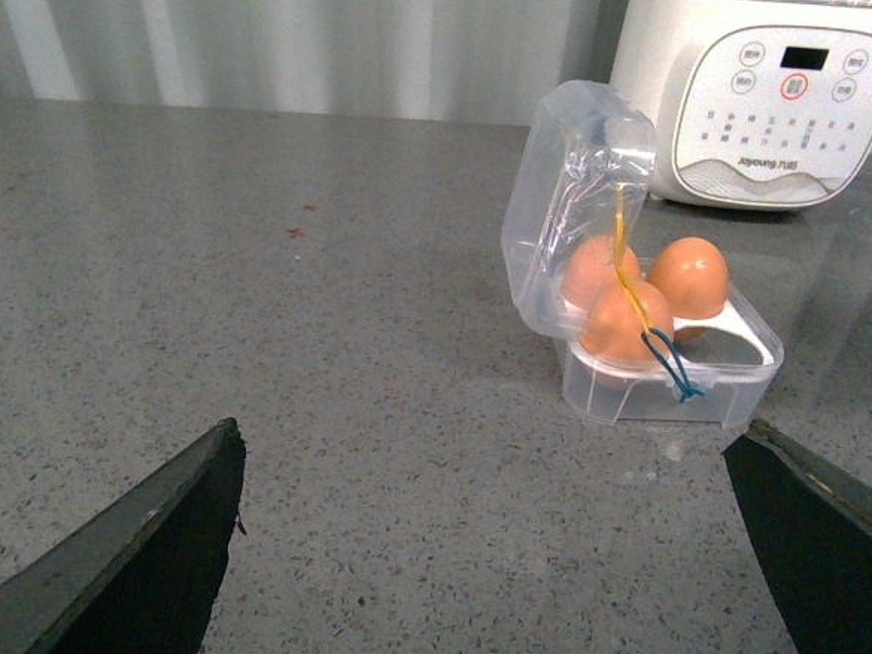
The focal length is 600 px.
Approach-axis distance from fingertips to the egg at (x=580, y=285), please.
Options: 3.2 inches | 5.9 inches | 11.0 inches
5.9 inches

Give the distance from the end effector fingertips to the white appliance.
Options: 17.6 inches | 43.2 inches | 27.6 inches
17.6 inches

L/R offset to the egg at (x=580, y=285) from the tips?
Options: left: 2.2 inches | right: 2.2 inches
right: 2.2 inches

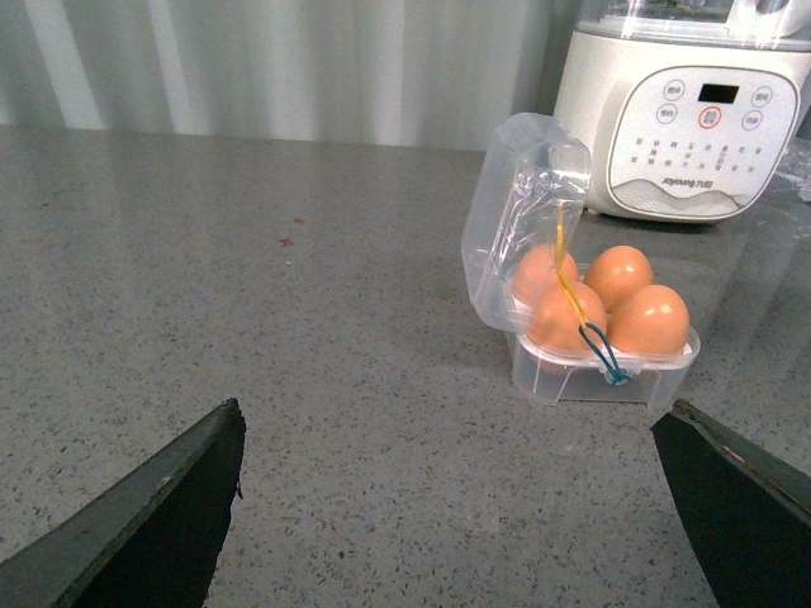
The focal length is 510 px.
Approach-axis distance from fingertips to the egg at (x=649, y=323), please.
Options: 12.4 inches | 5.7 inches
5.7 inches

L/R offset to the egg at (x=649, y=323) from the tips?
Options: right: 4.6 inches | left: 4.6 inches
right: 4.6 inches

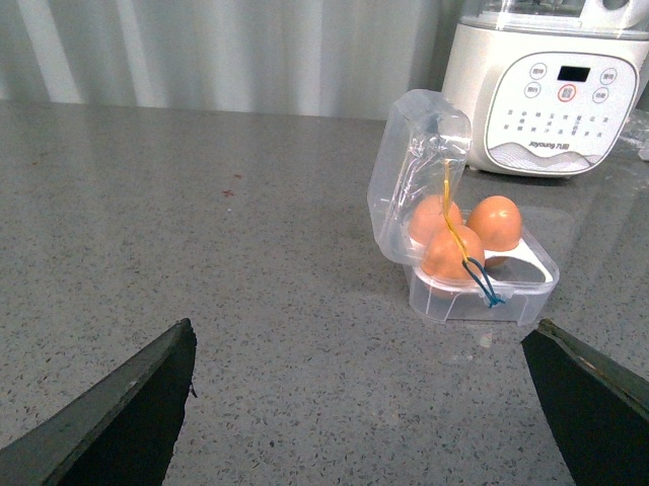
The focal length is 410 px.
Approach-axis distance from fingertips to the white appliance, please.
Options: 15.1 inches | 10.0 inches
15.1 inches

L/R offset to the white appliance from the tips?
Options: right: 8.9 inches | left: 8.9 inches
right: 8.9 inches

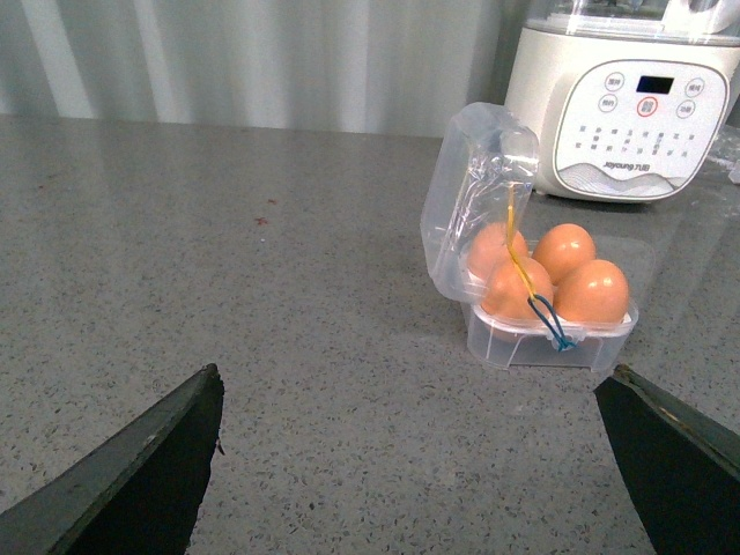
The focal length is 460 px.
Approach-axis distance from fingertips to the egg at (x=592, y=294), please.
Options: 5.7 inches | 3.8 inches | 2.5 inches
5.7 inches

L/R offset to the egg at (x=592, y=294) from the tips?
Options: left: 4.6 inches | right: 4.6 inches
right: 4.6 inches

